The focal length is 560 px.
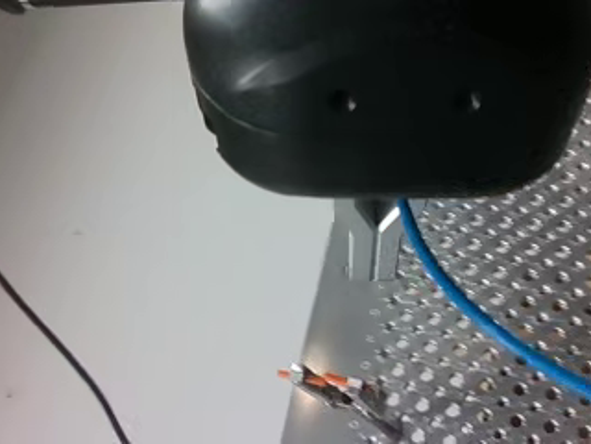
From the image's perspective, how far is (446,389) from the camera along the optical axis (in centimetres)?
36.5

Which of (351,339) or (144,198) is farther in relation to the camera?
(144,198)

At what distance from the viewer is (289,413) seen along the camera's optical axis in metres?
0.391

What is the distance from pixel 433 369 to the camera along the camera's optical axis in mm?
373

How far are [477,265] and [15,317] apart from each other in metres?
0.428

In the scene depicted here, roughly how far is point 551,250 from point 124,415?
341 millimetres

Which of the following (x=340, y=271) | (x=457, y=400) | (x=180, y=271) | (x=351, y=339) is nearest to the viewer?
(x=457, y=400)

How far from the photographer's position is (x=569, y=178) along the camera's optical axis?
1.333 ft

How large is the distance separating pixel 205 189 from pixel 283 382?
0.633ft

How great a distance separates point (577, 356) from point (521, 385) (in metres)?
0.040

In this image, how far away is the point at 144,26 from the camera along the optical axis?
66.7 cm

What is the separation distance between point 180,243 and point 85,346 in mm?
115

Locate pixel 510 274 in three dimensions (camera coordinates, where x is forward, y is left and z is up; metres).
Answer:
(0.385, -0.151, -0.037)

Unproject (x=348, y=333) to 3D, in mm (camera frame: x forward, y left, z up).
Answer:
(404, -38, -81)

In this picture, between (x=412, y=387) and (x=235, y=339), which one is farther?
(x=235, y=339)

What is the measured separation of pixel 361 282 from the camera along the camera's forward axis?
418mm

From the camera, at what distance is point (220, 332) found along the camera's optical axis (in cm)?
43.9

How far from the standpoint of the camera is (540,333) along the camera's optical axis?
36.2cm

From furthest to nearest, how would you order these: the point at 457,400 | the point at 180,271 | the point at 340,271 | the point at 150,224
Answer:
1. the point at 150,224
2. the point at 180,271
3. the point at 340,271
4. the point at 457,400

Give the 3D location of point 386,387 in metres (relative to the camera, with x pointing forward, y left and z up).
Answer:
(0.378, -0.062, -0.113)

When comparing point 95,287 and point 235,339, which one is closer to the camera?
point 235,339

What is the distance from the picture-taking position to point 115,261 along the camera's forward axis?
0.504m

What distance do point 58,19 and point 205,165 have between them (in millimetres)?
352
